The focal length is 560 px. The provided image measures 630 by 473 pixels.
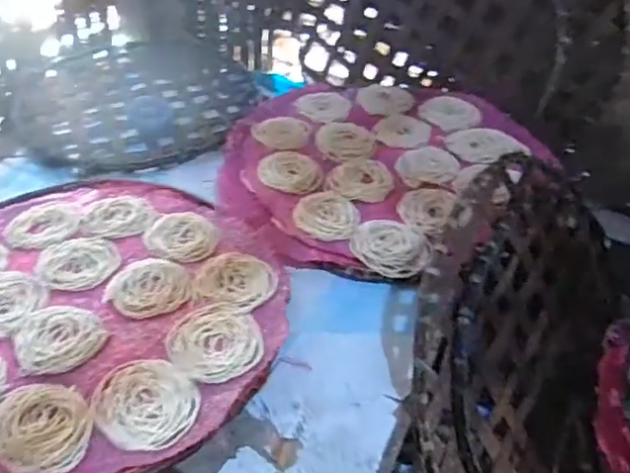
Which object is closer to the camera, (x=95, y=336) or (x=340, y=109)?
(x=95, y=336)

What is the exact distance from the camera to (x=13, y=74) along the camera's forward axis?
0.885 m

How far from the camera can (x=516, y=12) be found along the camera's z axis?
77.1 centimetres

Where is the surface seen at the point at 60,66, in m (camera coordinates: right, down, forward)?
(-0.415, -0.276, 0.875)

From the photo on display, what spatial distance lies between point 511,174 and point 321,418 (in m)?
0.309

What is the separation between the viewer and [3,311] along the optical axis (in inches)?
19.25

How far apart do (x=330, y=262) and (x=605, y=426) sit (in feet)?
0.888

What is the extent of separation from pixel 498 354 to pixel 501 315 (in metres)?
0.037

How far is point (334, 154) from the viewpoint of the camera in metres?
0.724

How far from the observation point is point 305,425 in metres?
0.466

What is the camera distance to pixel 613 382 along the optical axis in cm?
48.5

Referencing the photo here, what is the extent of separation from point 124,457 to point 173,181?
1.168ft

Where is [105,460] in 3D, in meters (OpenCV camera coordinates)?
(-0.158, 0.168, 0.404)

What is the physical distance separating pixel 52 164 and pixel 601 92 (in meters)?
0.750

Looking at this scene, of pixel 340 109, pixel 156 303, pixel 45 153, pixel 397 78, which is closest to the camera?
pixel 156 303

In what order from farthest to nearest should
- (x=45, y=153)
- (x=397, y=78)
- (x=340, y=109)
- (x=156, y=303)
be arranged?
(x=397, y=78) > (x=340, y=109) > (x=45, y=153) > (x=156, y=303)

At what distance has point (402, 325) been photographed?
54.5 cm

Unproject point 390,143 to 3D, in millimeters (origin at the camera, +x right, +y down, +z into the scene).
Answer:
(94, -119, 744)

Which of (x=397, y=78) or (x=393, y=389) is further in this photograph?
(x=397, y=78)

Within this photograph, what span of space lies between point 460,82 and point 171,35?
59.0 centimetres

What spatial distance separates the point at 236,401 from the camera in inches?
17.76

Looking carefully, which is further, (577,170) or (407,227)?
(577,170)

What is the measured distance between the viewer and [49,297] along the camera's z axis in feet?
1.672
